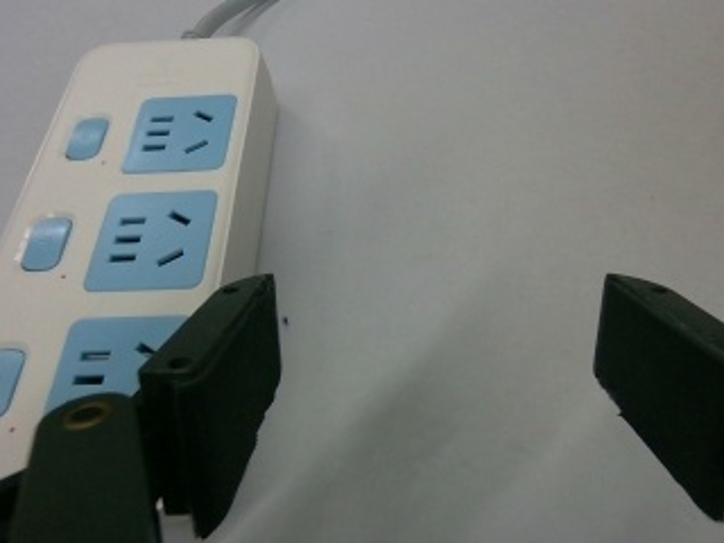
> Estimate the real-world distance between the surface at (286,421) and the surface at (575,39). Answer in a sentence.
The surface at (286,421) and the surface at (575,39) sit about 20.5 centimetres from each other.
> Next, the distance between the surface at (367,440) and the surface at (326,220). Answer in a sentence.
Measured point to point, the surface at (367,440) and the surface at (326,220) are 7.9 centimetres apart.
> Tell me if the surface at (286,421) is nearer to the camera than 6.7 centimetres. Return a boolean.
false
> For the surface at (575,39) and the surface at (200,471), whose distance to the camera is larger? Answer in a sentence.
Of the surface at (575,39) and the surface at (200,471), the one with the larger depth is the surface at (575,39).
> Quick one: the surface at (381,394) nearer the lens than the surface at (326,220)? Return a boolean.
true
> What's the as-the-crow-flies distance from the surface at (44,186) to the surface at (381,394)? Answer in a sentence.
The segment joining the surface at (44,186) and the surface at (381,394) has a length of 12.6 centimetres.
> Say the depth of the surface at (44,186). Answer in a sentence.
The picture puts the surface at (44,186) at a depth of 16.5 centimetres.
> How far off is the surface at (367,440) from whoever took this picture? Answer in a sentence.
The surface at (367,440) is at a depth of 14.4 centimetres.
